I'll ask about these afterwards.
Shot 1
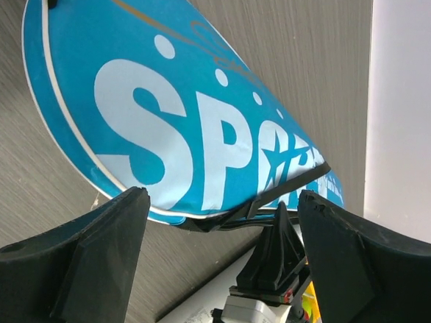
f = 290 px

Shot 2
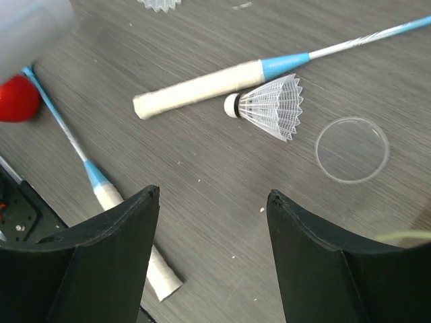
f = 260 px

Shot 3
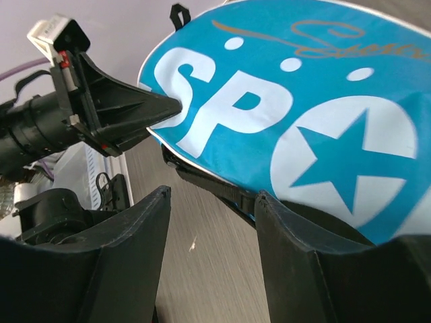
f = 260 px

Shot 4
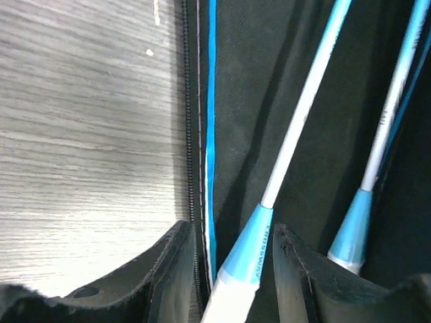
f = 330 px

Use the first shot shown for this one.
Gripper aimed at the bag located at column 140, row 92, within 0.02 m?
Nope
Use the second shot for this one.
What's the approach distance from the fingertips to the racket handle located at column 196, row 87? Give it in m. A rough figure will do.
0.17 m
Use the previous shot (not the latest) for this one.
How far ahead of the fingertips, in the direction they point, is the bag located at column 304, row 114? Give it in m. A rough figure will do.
0.08 m
